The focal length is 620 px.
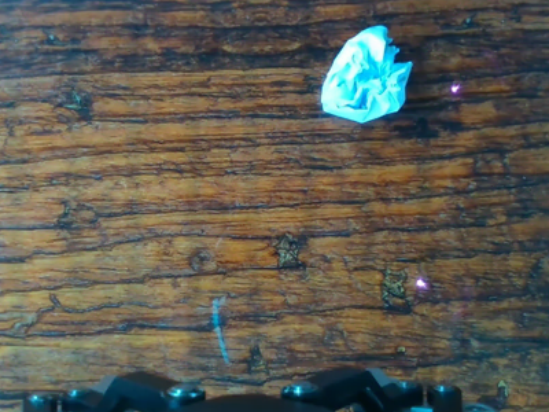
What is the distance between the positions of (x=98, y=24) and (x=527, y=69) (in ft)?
0.973

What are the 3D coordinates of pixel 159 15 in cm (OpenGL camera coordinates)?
(-7.8, 13.0, -42.1)

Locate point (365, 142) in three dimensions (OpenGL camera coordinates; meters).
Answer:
(0.063, 0.044, -0.429)

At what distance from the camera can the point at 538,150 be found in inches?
17.15

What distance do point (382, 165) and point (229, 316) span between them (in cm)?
14.8

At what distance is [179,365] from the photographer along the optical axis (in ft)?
1.387

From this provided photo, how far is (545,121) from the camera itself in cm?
43.6

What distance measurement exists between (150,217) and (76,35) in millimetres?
134

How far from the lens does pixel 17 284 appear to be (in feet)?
1.369

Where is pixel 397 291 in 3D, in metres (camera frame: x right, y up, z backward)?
(0.085, -0.059, -0.431)

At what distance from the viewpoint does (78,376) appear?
1.377 ft

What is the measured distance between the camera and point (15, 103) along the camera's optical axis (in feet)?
1.366

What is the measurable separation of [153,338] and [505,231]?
9.99 inches

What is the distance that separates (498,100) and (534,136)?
0.114 feet

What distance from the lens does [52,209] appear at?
418 millimetres

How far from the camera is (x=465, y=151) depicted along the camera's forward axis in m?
0.433

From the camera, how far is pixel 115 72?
16.53 inches

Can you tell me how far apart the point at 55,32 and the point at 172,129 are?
10.3 cm
